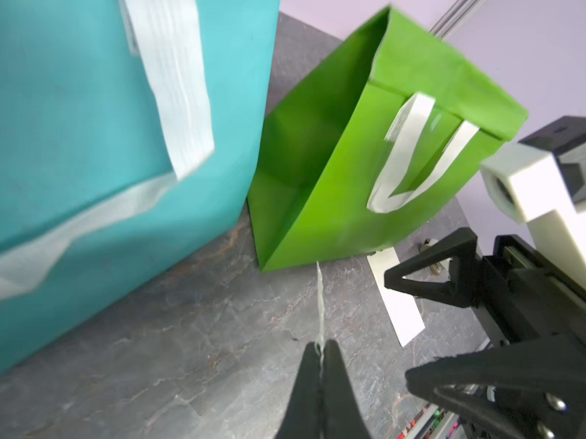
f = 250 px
**Is point <57, 138> more than 2 inches from where the picture was taken?**
yes

**depth of point <243, 229>
(Unit: inches) Roughly is fine. Don't use digits.**
twelve inches

**Which is farther out, point <153, 418> or point <363, 337>?**
point <363, 337>

**Say the depth of point <309, 297>. (Unit: inches) Roughly is fine. Don't use digits.**
twelve inches

